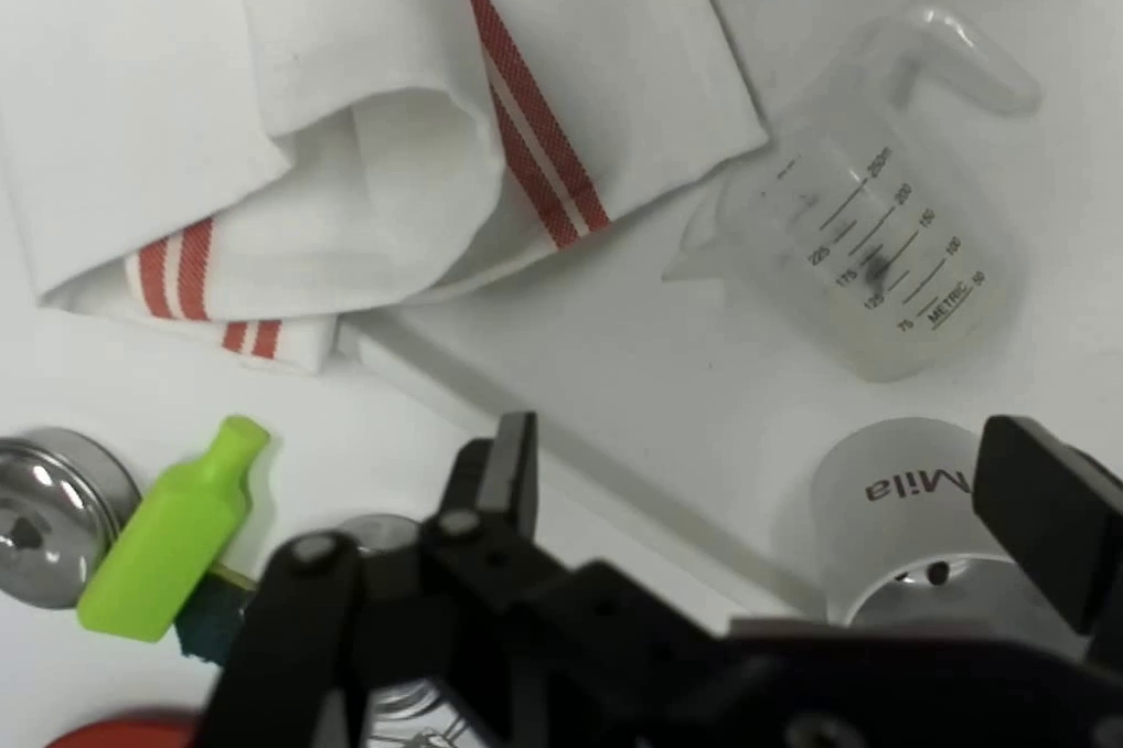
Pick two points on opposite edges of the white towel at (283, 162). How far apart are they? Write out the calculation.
Physical size ≈ 26.8 cm
Edge pixels: (8, 162), (720, 162)
Size in pixels = 720 − 8 = 712 px
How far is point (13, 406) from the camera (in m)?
0.415
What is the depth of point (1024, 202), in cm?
30.3
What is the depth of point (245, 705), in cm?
8.3
